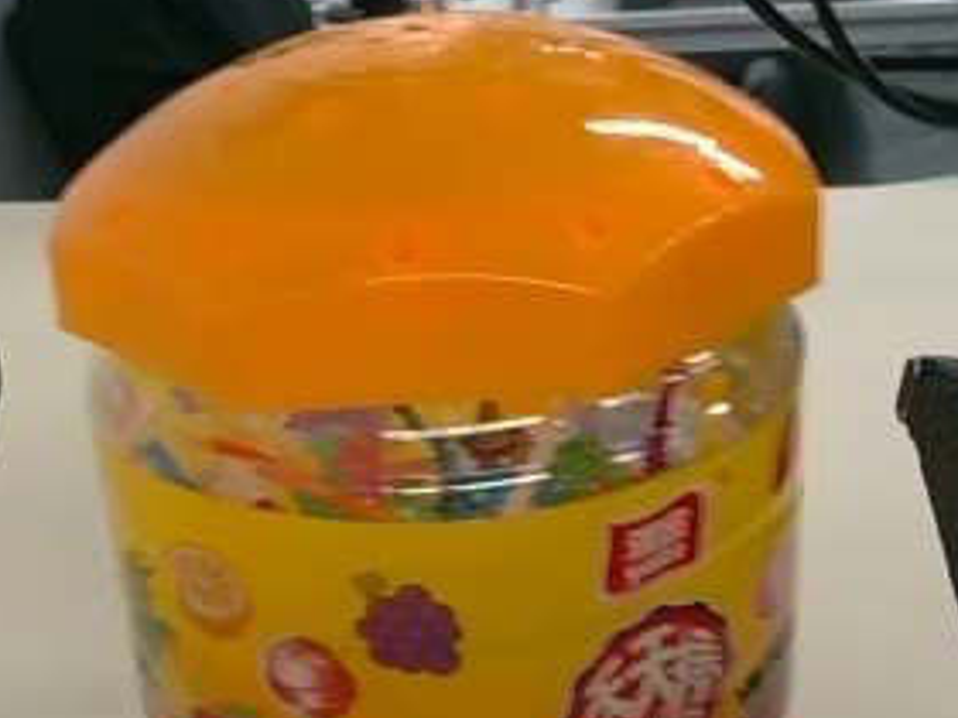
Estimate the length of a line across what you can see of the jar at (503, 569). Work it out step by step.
Actual span ≈ 12.1 cm
Opposite edges: (121, 569), (795, 569)
Span in pixels = 795 − 121 = 674 px
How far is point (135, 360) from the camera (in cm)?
22.3
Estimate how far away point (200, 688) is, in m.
0.242
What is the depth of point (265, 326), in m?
0.206
